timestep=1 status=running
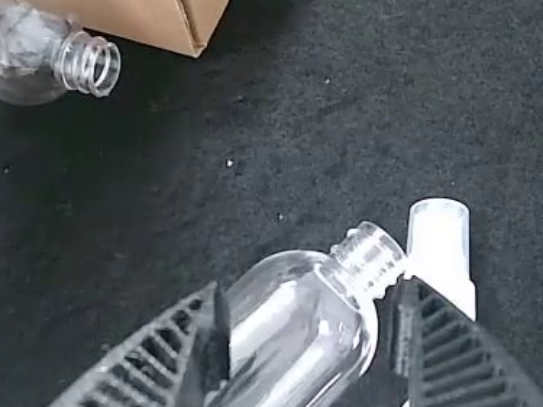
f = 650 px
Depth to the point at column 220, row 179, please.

approx. 210 mm

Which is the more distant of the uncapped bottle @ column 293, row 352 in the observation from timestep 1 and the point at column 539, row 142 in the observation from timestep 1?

the point at column 539, row 142 in the observation from timestep 1

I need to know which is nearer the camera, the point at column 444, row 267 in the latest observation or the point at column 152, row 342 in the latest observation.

the point at column 152, row 342 in the latest observation

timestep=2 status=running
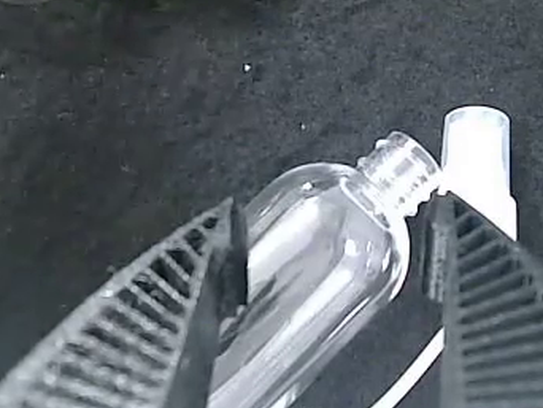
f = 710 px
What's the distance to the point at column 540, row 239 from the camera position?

approx. 182 mm

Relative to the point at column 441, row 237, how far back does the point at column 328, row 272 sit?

approx. 26 mm

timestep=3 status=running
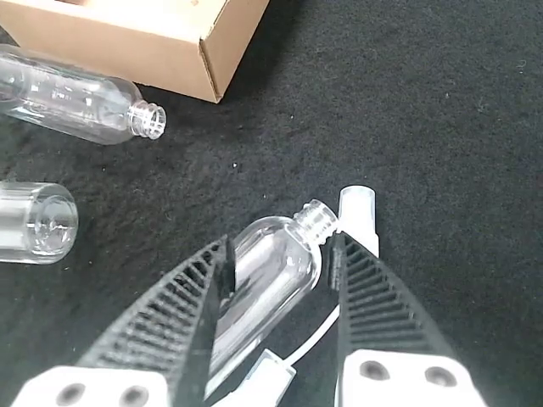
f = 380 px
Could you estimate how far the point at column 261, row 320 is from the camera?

approx. 158 mm

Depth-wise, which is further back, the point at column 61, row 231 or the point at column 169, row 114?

the point at column 169, row 114

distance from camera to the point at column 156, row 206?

approx. 206 mm

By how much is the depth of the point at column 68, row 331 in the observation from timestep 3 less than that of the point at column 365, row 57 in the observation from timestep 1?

36 mm

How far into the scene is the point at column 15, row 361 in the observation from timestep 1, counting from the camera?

approx. 195 mm

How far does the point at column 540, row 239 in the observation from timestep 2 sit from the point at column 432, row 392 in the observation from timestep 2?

approx. 48 mm

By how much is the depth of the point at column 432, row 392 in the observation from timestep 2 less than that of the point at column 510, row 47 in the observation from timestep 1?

39 mm

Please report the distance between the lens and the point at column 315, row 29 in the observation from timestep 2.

approx. 209 mm

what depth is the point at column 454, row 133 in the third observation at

approx. 206 mm

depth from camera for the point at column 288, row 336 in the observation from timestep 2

approx. 156 mm

